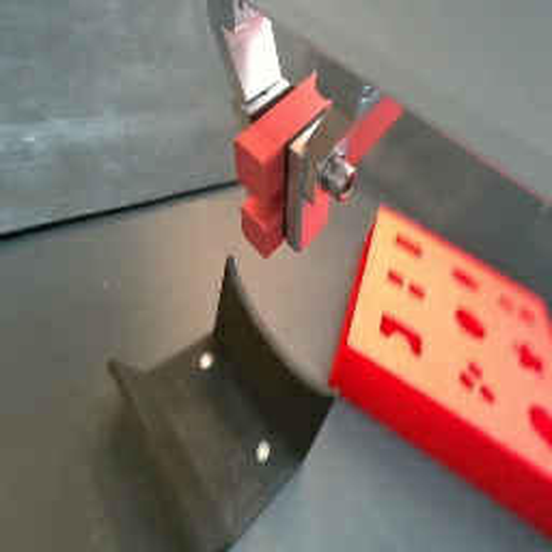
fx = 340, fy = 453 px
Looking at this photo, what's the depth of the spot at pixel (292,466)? Approx. 26.2 centimeters
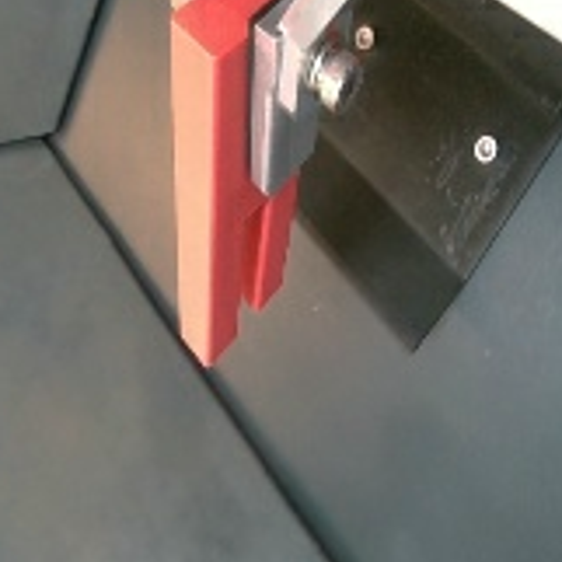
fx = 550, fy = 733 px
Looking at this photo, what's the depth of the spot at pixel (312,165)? Approx. 30.1 centimeters
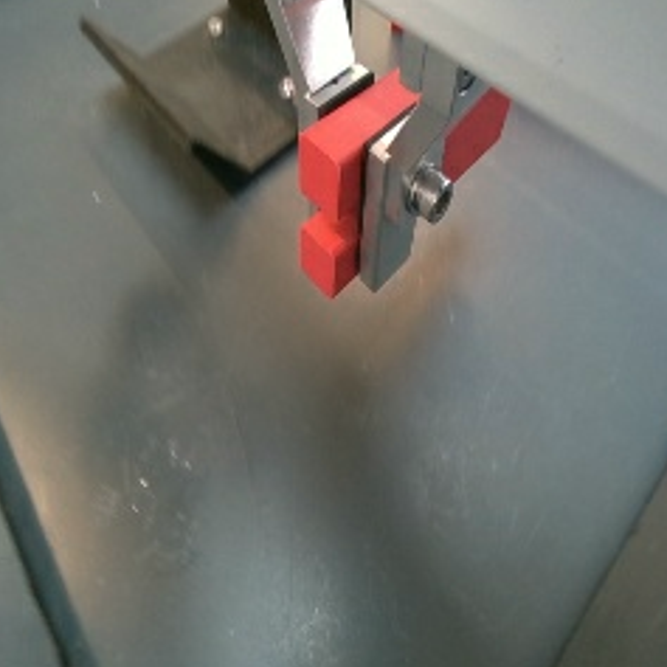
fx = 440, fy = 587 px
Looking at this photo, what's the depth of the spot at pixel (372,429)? Approx. 17.6 centimeters
